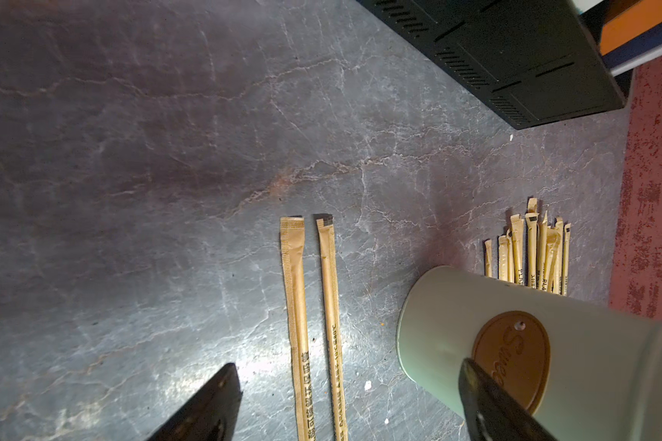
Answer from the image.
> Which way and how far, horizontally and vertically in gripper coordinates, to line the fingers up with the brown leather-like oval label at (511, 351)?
It's 9.4 centimetres to the right and 3.9 centimetres down in the gripper's frame.
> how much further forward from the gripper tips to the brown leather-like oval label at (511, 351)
4.0 centimetres along the approach axis.
